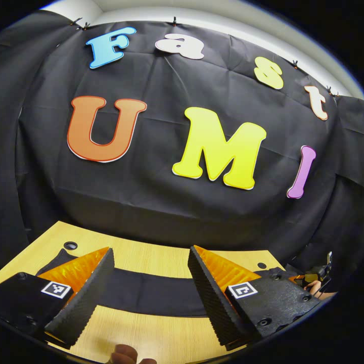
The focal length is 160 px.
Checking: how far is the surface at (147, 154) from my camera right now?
It's about 22.3 in away.

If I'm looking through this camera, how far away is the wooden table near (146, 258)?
Maybe 21.0 in.

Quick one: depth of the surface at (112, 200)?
About 22.8 in from the camera.

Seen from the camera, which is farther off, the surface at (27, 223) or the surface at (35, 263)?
The more distant is the surface at (27, 223).

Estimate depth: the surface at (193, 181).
23.7 in, roughly.

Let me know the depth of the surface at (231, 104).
Somewhere near 22.7 in.

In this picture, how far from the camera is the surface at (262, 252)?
28.8 in, roughly.

